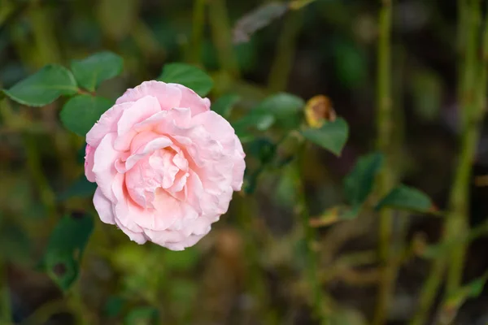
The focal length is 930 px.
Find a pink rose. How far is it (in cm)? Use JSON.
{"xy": [163, 164], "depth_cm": 46.7}
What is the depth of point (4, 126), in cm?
68.4
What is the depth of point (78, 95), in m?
0.503
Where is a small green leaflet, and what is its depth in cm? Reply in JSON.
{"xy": [67, 248], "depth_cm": 57.0}
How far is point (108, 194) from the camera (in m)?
0.461
